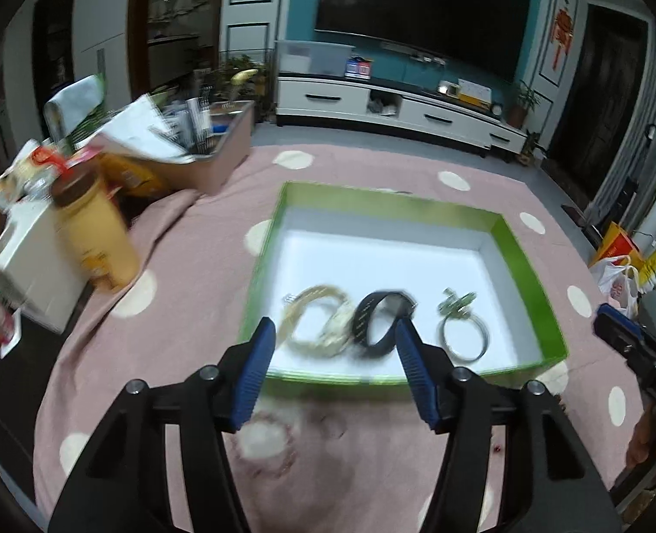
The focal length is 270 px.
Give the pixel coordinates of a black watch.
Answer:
[368,326]

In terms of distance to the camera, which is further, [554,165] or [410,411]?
[554,165]

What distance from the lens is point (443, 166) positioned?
50.0 centimetres

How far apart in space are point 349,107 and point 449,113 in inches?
28.58

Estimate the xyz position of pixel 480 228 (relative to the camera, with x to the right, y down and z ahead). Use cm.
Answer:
(19.8, -4.8, 30.3)

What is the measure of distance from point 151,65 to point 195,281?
9.827 feet

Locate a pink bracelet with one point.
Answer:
(264,438)

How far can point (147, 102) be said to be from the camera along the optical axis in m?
0.30

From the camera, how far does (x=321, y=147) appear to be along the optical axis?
48.0 centimetres

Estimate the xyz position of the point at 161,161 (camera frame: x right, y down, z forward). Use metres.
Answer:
(-0.219, -0.133, 0.279)

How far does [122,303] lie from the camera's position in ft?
0.73

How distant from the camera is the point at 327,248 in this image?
1.014ft

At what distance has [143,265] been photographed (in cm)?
25.7

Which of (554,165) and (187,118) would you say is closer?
(187,118)

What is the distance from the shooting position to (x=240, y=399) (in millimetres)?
70

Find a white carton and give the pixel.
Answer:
(40,260)

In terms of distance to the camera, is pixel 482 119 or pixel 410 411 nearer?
pixel 410 411

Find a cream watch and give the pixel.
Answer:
[317, 326]

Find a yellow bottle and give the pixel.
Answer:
(100, 239)

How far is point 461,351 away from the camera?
23.5 cm

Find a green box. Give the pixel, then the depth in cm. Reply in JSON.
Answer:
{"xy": [524, 274], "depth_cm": 23.5}

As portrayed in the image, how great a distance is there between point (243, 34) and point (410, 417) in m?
2.19

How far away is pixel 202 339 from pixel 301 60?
1.72 m
